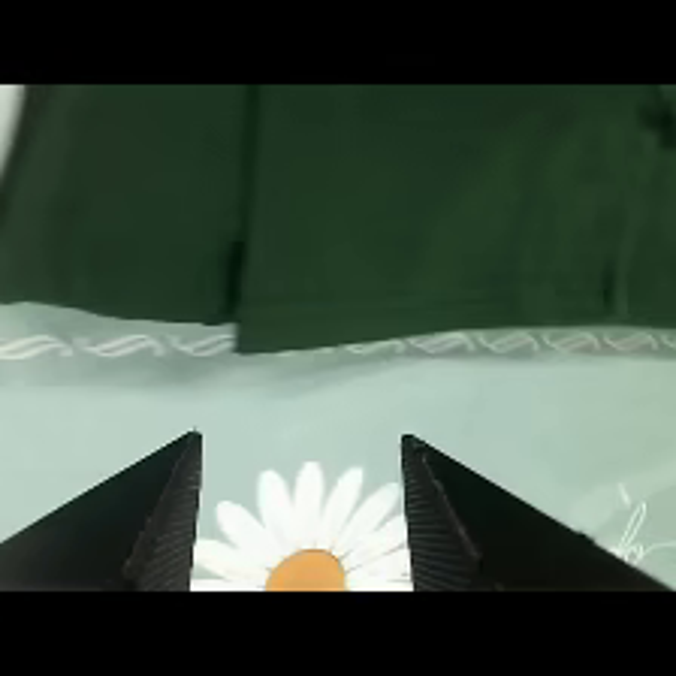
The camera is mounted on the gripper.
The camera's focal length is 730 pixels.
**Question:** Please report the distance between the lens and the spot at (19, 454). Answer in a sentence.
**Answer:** The range from the camera to the spot at (19, 454) is 0.274 m.

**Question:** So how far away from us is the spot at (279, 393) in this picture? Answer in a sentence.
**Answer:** Looking through the camera, the spot at (279, 393) is about 0.301 m away.

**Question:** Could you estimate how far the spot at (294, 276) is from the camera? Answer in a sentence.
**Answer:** Looking through the camera, the spot at (294, 276) is about 0.292 m away.

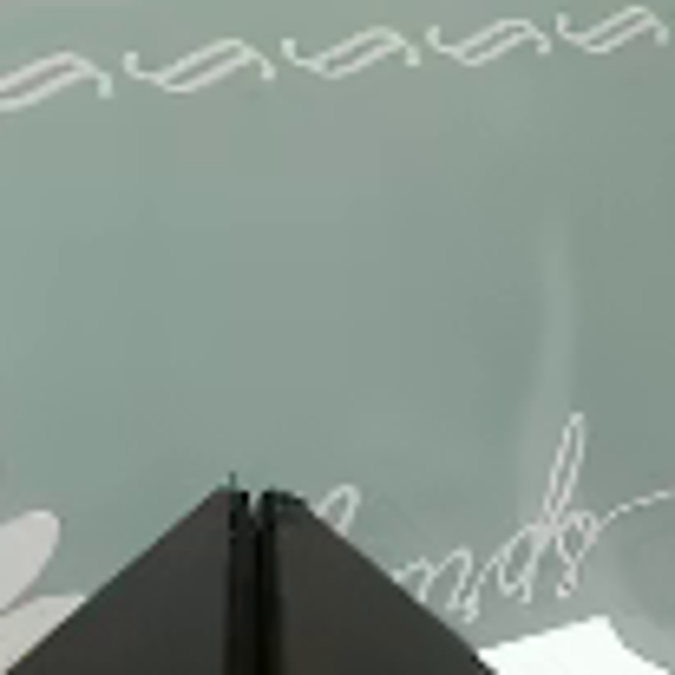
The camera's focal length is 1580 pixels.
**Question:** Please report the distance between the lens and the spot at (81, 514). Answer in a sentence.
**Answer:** The range from the camera to the spot at (81, 514) is 0.300 m.

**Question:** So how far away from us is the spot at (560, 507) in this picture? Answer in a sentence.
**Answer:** Looking through the camera, the spot at (560, 507) is about 0.367 m away.

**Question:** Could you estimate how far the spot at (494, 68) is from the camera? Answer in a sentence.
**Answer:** Looking through the camera, the spot at (494, 68) is about 0.333 m away.

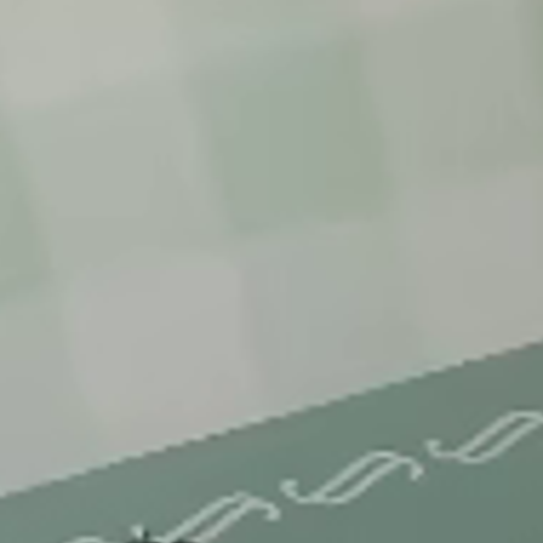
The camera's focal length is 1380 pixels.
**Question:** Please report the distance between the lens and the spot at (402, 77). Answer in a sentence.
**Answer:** The range from the camera to the spot at (402, 77) is 0.305 m.

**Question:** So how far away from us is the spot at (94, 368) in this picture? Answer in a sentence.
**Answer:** Looking through the camera, the spot at (94, 368) is about 0.290 m away.

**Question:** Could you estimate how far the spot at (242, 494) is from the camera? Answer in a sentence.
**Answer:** Looking through the camera, the spot at (242, 494) is about 0.299 m away.

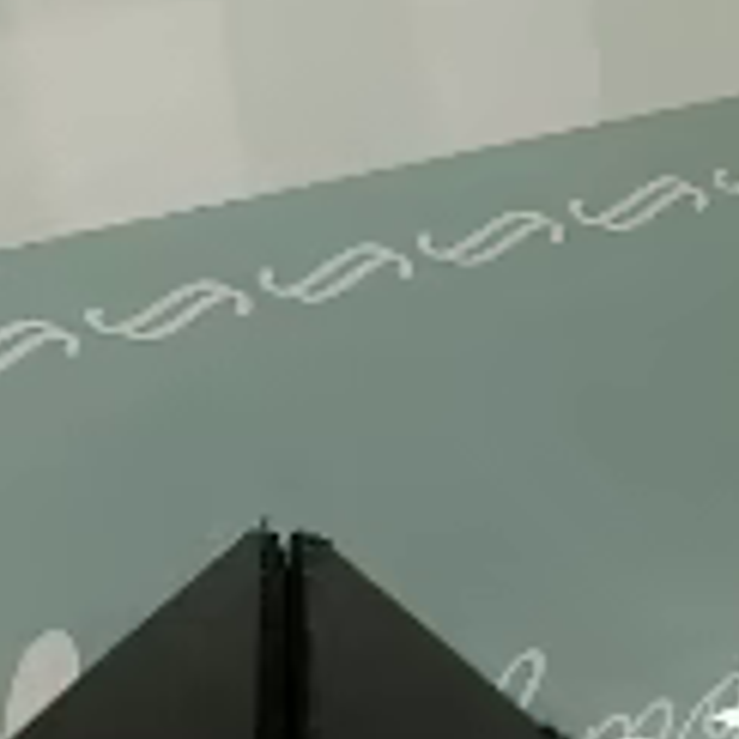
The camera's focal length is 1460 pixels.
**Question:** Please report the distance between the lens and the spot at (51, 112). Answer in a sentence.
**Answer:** The range from the camera to the spot at (51, 112) is 0.264 m.

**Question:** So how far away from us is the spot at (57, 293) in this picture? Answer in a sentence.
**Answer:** Looking through the camera, the spot at (57, 293) is about 0.269 m away.

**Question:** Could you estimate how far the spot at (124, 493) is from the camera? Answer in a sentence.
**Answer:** Looking through the camera, the spot at (124, 493) is about 0.280 m away.

